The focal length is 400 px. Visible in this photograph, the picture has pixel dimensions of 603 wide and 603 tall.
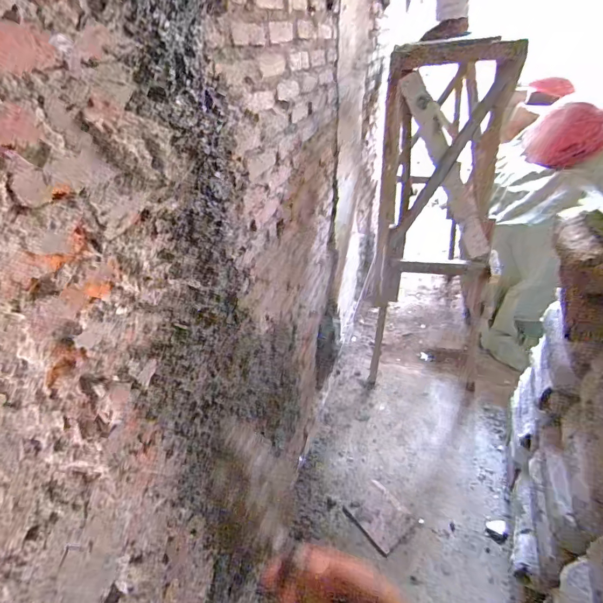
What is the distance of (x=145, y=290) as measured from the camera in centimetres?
58.5

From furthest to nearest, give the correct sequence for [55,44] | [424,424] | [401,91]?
[424,424], [401,91], [55,44]

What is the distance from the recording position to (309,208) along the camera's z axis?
1334 millimetres

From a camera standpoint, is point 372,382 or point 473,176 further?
point 372,382

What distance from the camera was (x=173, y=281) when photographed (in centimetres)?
64.6

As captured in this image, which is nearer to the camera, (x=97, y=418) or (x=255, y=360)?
(x=97, y=418)

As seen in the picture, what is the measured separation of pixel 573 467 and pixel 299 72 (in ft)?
4.221

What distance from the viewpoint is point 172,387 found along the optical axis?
2.289 feet

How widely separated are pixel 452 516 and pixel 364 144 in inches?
66.32

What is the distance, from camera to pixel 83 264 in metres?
0.475

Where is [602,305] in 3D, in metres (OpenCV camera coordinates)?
(0.844, 0.011, 1.130)

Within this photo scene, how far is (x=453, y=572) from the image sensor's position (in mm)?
1314

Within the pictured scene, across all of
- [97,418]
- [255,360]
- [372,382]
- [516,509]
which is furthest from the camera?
[372,382]

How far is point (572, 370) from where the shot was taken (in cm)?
122.6

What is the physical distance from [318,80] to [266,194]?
19.24 inches

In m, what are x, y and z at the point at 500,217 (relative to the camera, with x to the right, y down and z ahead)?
(1.106, -0.469, 2.243)

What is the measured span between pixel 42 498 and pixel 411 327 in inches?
90.77

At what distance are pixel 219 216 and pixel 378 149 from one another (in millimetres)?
1859

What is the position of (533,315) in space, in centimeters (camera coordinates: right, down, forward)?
(119.0, 7.3, 207.1)

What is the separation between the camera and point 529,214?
2.121m

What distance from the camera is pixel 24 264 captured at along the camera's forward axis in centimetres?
40.2

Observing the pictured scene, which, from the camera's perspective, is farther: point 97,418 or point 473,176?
point 473,176

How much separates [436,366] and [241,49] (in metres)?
1.918
